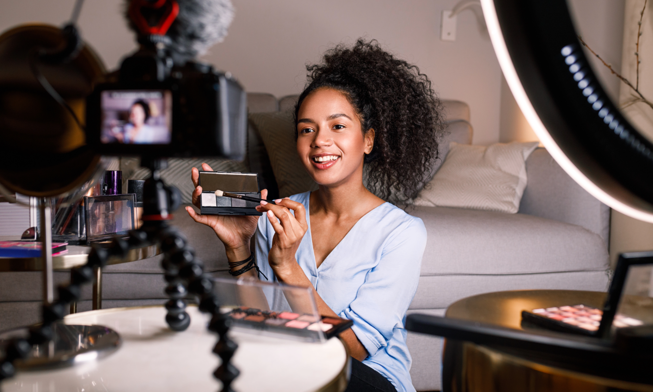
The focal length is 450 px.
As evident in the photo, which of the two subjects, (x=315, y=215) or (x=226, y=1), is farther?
(x=315, y=215)

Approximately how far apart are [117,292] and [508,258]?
1.31 metres

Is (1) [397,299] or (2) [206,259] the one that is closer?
(1) [397,299]

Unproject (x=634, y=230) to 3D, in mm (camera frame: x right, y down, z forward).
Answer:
(1169, 130, 1706)

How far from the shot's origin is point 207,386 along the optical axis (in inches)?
17.2

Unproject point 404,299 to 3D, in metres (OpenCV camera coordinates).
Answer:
(0.18, 0.24, 1.03)

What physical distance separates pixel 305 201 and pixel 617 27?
5.19 ft

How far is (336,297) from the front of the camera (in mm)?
1079

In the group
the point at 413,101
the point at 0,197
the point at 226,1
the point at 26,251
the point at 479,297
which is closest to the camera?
the point at 226,1

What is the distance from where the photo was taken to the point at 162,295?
4.85 ft

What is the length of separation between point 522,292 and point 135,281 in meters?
1.20

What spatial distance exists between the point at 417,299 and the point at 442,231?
0.79 feet

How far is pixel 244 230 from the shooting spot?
1.16m

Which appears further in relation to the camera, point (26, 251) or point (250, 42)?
point (250, 42)

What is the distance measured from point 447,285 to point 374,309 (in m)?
0.60

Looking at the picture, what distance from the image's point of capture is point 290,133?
1.86m

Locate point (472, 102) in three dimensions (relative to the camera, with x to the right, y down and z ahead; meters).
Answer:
(0.90, -0.58, 2.76)

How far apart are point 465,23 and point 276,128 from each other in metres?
1.52

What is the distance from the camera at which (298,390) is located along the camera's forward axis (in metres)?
0.43

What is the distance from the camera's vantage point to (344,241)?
115cm

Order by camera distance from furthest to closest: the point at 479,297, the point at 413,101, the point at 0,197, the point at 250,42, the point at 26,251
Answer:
the point at 250,42, the point at 413,101, the point at 0,197, the point at 26,251, the point at 479,297

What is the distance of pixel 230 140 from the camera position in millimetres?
387

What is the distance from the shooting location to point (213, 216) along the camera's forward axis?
109 centimetres
